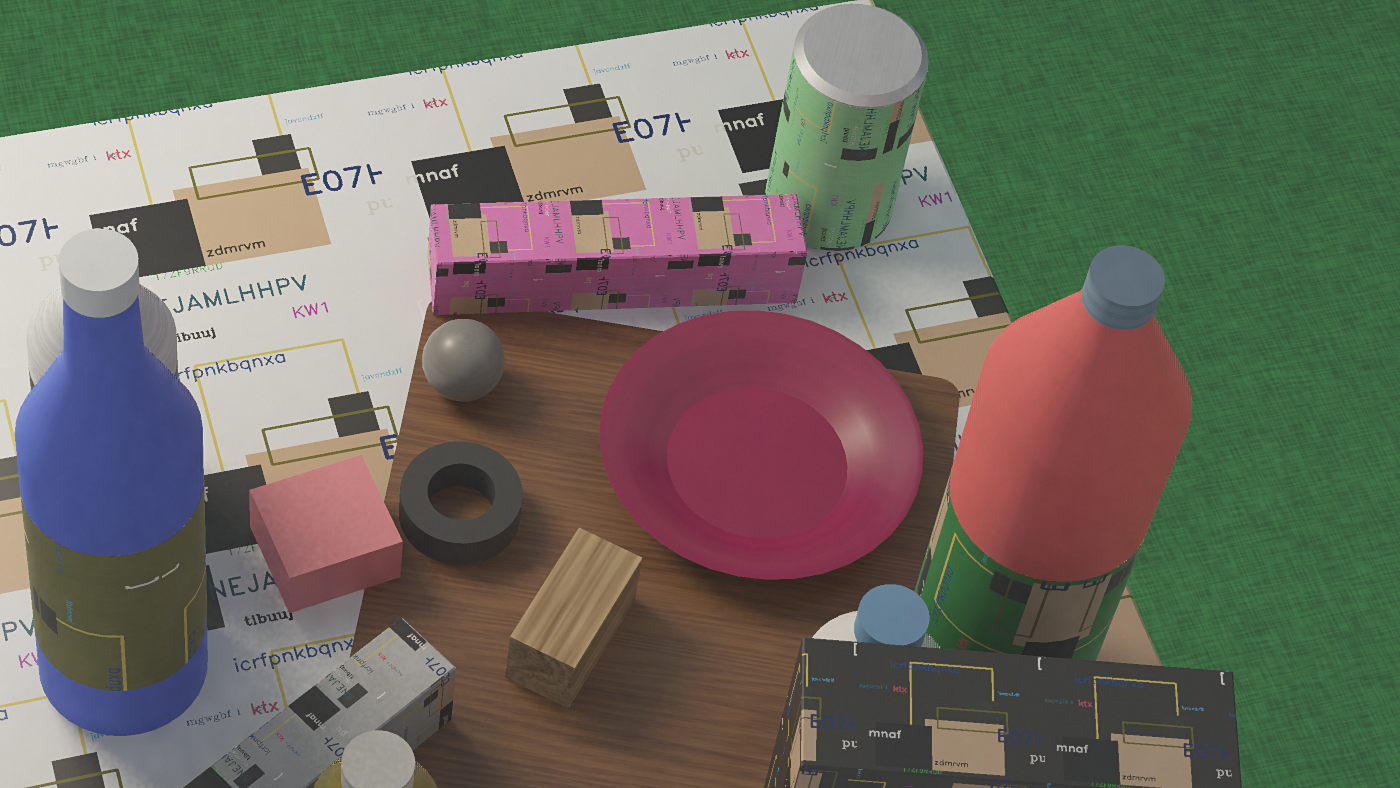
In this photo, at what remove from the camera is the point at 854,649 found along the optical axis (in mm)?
1312

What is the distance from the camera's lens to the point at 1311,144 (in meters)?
2.905

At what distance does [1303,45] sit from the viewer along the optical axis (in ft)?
9.749

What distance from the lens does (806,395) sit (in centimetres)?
164.2

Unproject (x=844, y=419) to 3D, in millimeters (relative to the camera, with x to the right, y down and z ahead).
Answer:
(71, 12, 1635)

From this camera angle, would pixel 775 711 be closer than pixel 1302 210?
Yes

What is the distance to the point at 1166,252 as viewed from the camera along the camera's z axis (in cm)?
281.7

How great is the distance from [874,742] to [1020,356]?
0.176 meters

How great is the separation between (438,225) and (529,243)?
1.78 inches

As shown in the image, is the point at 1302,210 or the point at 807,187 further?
the point at 1302,210

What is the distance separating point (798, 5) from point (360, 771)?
166.1 cm

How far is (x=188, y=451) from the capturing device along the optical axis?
1.362 meters

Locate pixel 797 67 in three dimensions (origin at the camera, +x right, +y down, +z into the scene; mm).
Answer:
(47, -158, 1617)

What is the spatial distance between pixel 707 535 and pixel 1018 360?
0.894 ft

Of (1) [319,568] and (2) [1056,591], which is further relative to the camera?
(1) [319,568]

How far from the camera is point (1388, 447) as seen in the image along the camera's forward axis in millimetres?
2724

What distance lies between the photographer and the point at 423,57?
2.853 metres
